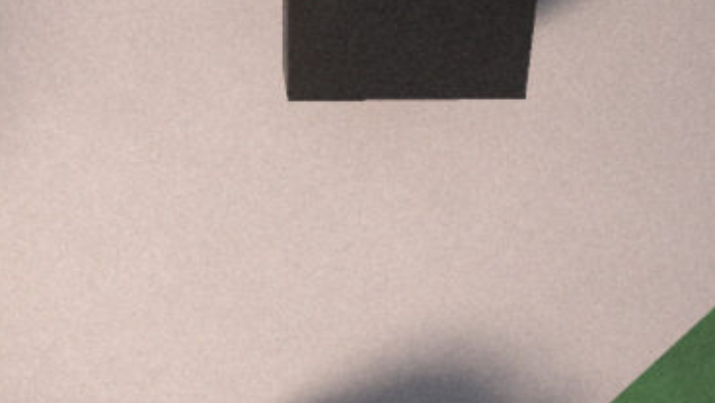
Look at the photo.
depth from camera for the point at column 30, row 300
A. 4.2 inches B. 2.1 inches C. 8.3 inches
C. 8.3 inches
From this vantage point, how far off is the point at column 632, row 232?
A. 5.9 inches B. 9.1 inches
B. 9.1 inches
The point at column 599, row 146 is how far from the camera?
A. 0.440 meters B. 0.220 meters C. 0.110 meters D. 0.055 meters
B. 0.220 meters
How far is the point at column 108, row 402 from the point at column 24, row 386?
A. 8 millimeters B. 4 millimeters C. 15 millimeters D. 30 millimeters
D. 30 millimeters
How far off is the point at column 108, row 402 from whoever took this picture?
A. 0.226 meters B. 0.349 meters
A. 0.226 meters
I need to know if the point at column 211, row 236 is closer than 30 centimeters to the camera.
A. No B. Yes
B. Yes
